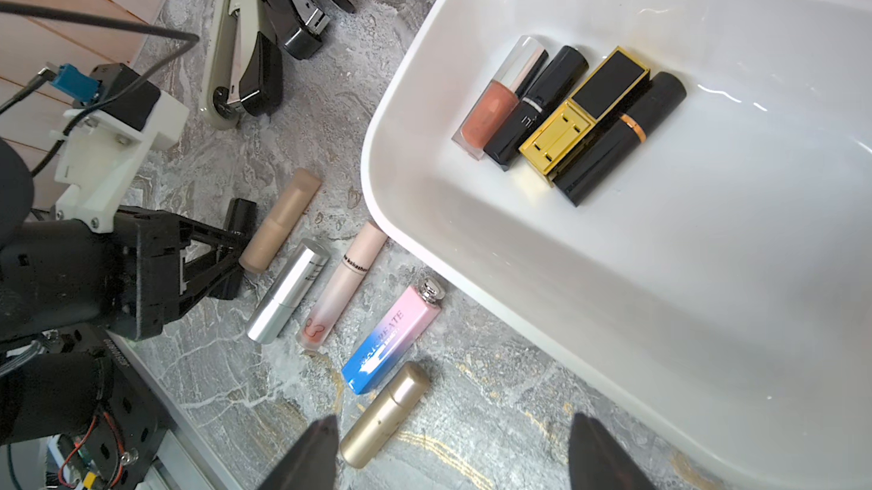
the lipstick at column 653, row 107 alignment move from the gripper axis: Right 0.100 m, then up 0.042 m
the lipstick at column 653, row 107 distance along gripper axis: 0.146 m
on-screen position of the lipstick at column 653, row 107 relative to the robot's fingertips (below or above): Above
